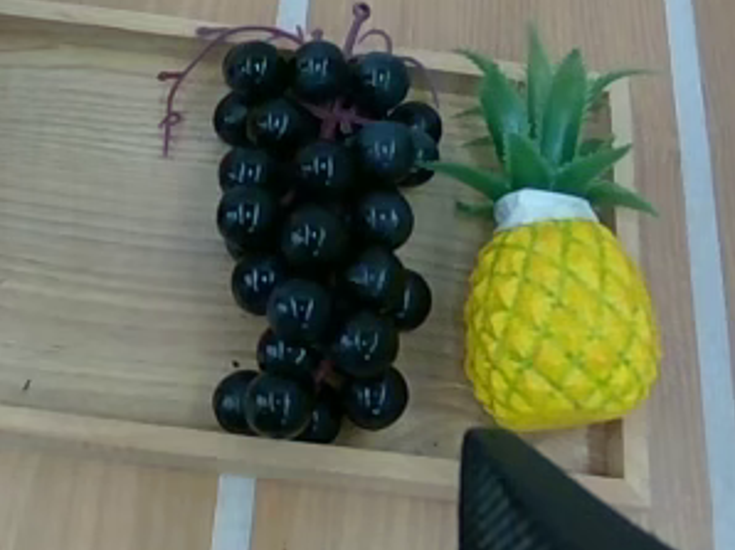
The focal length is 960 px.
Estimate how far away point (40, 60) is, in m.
0.364
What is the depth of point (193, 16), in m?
0.389
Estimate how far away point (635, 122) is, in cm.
38.2
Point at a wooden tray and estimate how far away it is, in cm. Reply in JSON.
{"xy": [40, 287], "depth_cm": 32.7}
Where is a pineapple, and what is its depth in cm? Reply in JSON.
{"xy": [561, 326], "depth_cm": 27.4}
